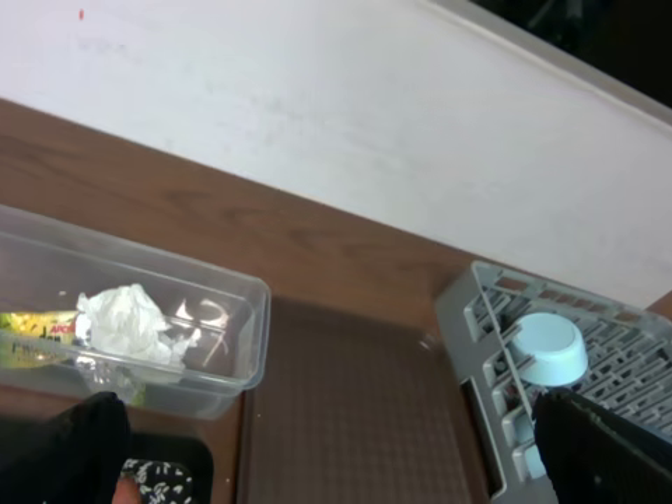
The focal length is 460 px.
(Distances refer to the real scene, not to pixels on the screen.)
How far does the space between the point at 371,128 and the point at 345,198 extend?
5.55 inches

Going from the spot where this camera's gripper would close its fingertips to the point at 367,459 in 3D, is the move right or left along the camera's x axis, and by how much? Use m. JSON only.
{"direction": "right", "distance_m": 0.038}

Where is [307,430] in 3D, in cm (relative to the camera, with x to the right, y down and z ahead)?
(-3.3, 19.9, 50.6)

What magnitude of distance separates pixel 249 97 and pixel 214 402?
443 mm

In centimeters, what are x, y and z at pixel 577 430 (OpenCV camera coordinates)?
(4.1, 3.1, 7.8)

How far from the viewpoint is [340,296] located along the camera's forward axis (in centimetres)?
67.9

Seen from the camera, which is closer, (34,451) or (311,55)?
(34,451)

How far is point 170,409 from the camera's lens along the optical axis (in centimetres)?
45.5

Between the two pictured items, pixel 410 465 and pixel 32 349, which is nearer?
pixel 32 349

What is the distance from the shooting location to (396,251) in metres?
0.816

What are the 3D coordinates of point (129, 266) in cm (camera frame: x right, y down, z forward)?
(-21.6, 1.5, 47.0)

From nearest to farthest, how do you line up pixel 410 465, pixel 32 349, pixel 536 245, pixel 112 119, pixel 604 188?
pixel 32 349 < pixel 410 465 < pixel 112 119 < pixel 604 188 < pixel 536 245

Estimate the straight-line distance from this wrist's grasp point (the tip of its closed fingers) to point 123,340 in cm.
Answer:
38.6

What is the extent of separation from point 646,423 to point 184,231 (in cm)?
82.2

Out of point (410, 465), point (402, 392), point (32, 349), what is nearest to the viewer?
point (32, 349)

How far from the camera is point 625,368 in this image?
83.7 cm

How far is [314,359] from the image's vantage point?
576mm

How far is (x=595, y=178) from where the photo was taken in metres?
0.806

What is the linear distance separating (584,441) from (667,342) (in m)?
0.985

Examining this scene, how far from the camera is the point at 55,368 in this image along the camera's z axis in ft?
1.313

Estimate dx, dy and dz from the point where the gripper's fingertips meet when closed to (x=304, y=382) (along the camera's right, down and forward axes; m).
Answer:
(-0.036, 0.124, 0.452)

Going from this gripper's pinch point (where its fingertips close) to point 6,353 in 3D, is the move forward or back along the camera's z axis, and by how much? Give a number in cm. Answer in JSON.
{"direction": "forward", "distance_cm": 27.4}

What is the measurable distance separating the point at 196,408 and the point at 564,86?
675 mm

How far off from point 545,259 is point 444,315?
349 mm

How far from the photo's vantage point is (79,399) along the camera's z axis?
1.402 feet

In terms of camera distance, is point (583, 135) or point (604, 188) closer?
point (583, 135)

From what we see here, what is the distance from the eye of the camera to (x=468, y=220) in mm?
857
